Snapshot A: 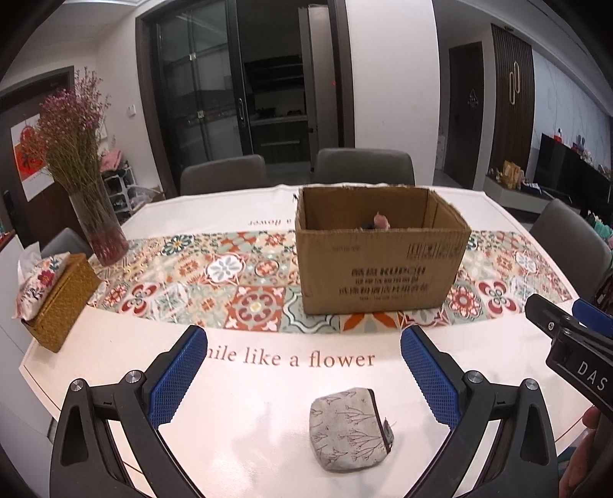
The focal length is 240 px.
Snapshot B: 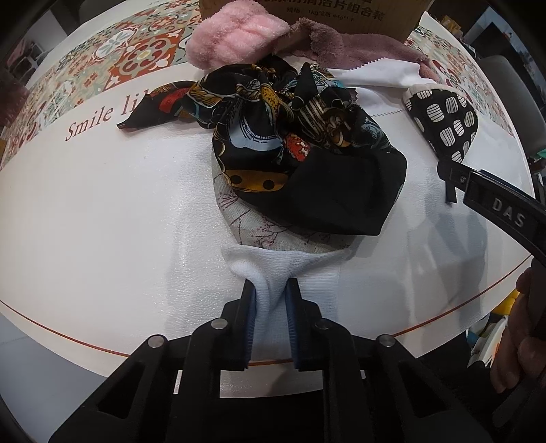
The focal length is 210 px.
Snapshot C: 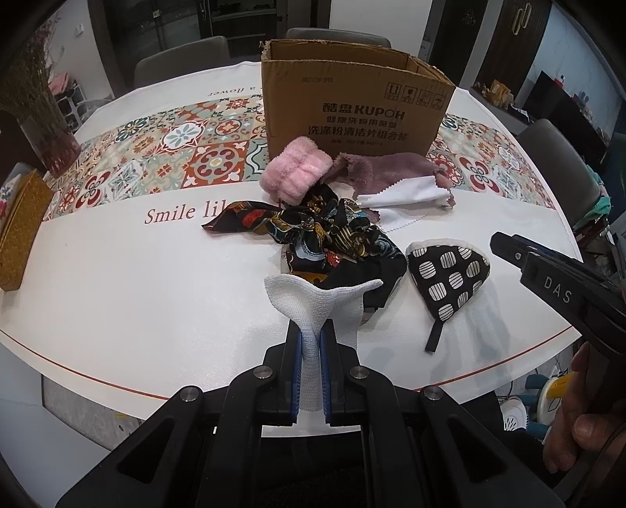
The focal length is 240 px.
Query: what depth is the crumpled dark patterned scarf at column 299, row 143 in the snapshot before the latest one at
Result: approximately 101 mm
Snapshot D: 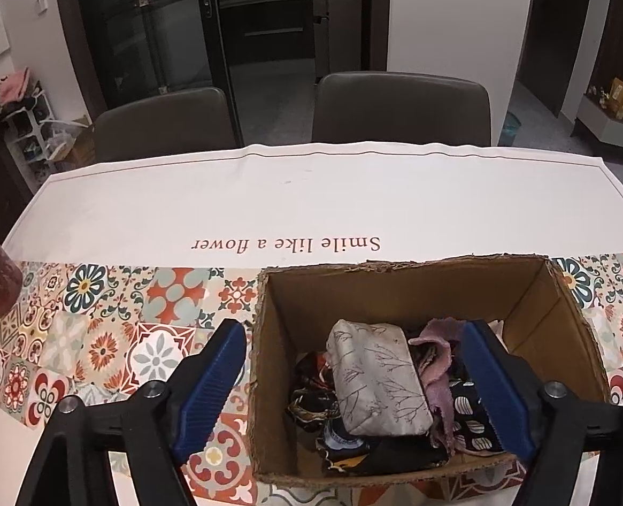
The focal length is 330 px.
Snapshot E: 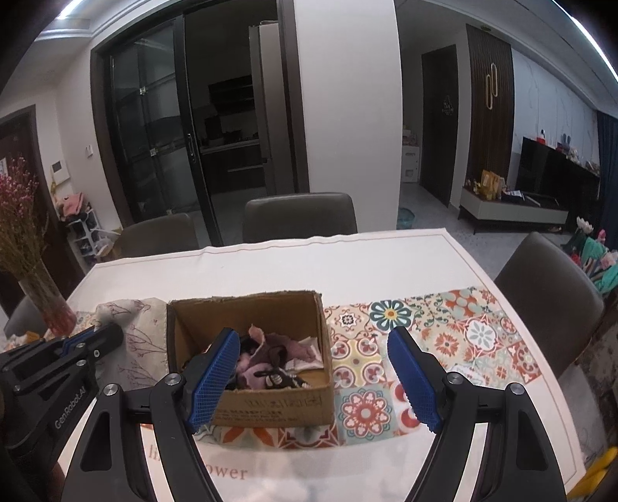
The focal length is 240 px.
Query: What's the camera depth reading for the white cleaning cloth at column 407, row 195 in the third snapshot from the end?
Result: approximately 270 mm
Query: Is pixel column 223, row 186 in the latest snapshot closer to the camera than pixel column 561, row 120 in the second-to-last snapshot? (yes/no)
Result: no
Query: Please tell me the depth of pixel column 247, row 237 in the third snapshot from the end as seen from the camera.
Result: approximately 265 mm
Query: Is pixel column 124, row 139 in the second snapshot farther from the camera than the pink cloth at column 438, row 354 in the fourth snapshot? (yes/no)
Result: no
